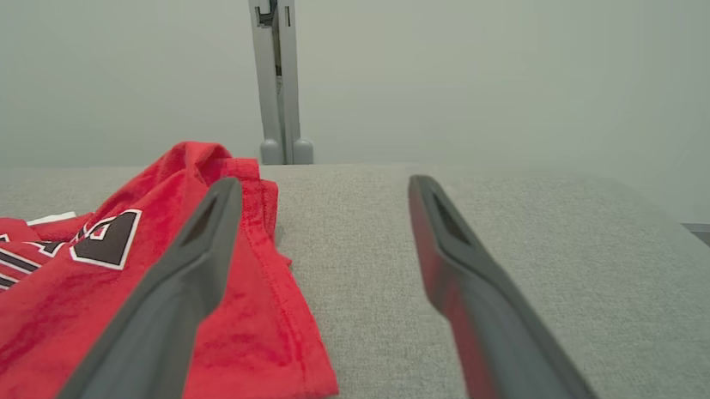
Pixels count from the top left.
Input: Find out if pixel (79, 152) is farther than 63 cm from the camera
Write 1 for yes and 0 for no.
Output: 1
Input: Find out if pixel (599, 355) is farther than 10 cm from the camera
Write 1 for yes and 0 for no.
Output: 1
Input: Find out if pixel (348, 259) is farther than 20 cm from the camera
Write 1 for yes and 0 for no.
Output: 1
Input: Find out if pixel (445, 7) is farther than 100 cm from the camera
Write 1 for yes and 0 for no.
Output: 0
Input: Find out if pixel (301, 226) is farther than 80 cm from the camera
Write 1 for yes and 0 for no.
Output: 0
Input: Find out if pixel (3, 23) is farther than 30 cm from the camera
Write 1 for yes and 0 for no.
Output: 1
